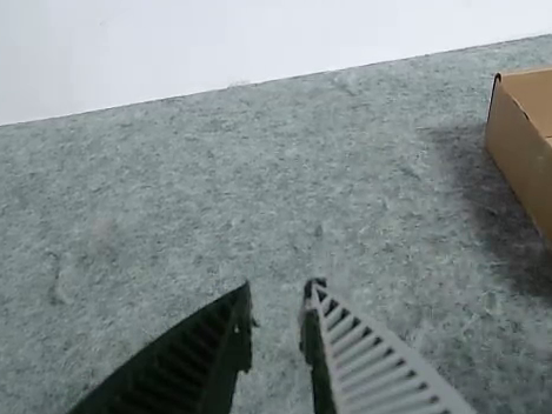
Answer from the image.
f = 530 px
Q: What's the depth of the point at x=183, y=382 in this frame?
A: Approx. 9.5 cm
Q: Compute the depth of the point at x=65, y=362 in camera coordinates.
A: Approx. 24.7 cm
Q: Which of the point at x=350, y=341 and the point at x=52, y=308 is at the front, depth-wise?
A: The point at x=350, y=341
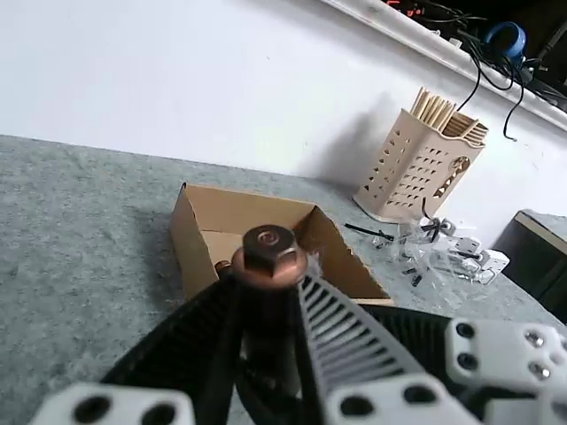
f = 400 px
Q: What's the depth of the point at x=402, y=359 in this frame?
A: Approx. 8.3 cm
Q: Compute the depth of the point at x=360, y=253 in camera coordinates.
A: Approx. 49.1 cm
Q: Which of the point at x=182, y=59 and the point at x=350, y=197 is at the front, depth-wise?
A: The point at x=182, y=59
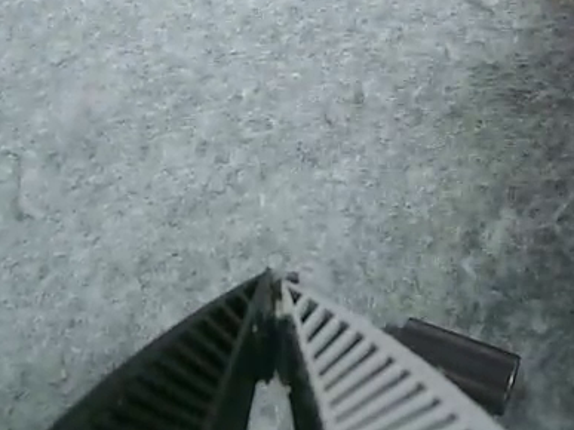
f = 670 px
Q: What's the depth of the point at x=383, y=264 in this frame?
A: Approx. 22.5 cm
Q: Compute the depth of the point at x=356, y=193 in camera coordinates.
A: Approx. 24.6 cm
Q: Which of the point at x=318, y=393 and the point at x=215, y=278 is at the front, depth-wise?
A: The point at x=318, y=393
